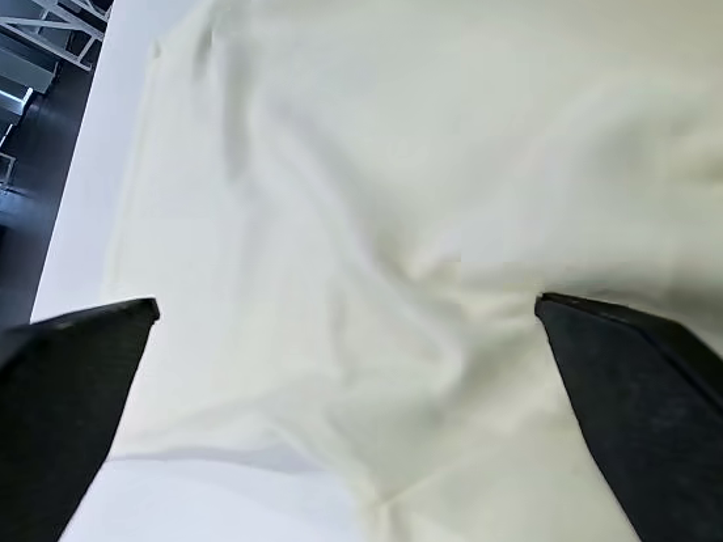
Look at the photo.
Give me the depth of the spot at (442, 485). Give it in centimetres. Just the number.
10.8

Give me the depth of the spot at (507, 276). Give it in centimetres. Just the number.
10.7

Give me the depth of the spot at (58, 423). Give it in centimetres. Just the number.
6.6

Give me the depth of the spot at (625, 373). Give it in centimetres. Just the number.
6.3

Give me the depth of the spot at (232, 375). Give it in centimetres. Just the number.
19.5

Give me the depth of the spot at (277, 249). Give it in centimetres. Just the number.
20.0

